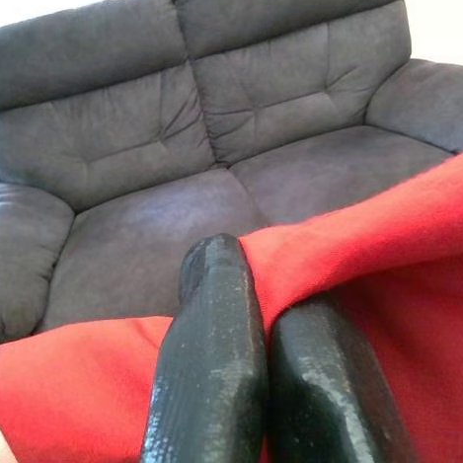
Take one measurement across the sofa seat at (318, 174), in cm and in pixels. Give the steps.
Actual span ≈ 41.4 cm
Edges: (252, 195), (421, 142)
Span in pixels = √((421 - 252)² + (195 - 142)²) = 177 px
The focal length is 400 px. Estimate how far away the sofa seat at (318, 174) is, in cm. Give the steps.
Depth = focal length × actual span / span in pixels = 400 × 41.4 / 177 = 93.6 cm
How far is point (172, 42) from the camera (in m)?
1.050
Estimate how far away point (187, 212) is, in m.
0.881
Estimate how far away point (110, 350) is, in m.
0.093
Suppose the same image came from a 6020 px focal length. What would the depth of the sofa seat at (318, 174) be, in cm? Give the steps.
Depth = focal length × actual span / span in pixels = 6020 × 41.4 / 177 = 1408.1 cm
